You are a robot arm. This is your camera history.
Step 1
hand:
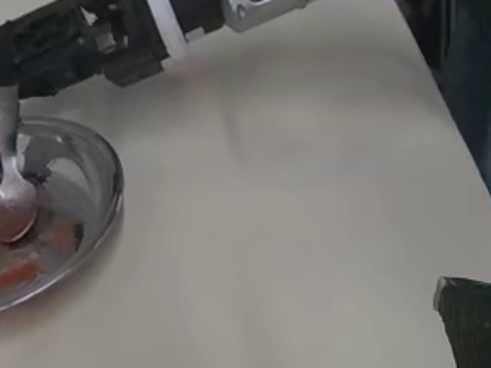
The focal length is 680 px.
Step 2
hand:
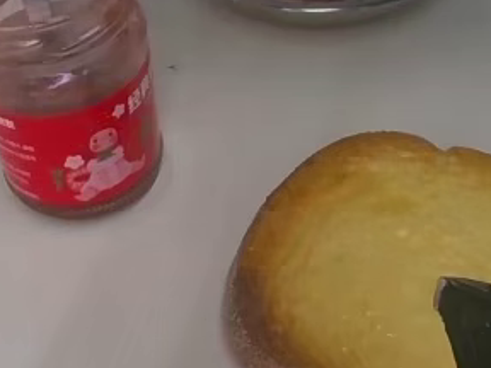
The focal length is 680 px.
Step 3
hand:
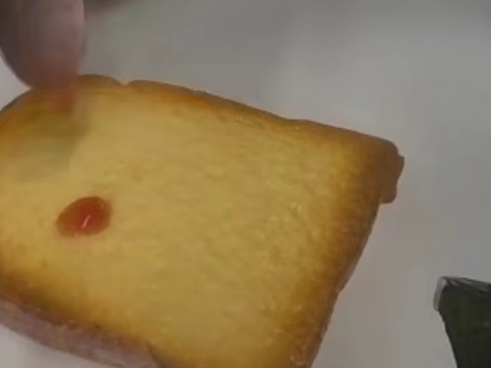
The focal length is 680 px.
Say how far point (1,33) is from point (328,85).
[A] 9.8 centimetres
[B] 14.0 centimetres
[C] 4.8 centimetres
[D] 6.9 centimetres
B
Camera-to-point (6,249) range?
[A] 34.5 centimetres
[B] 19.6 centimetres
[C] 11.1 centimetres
B
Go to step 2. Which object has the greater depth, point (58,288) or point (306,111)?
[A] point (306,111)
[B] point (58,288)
A
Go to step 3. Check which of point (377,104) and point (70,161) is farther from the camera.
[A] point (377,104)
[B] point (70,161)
A
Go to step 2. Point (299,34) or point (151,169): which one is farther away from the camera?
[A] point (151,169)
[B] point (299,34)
B
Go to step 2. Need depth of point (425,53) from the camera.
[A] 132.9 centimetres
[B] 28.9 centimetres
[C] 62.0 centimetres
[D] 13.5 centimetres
B
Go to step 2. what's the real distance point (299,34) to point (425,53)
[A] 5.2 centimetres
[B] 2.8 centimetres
A
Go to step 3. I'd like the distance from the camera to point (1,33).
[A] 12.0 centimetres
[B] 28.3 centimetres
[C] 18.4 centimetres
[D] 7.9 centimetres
C
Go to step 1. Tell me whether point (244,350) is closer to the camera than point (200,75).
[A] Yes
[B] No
A
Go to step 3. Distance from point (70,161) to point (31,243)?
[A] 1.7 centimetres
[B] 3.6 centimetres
B
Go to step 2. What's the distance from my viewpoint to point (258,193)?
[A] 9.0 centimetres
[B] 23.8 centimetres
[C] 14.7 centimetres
B
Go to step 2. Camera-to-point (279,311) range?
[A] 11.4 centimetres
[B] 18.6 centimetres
B
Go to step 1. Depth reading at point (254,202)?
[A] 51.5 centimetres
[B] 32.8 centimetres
B
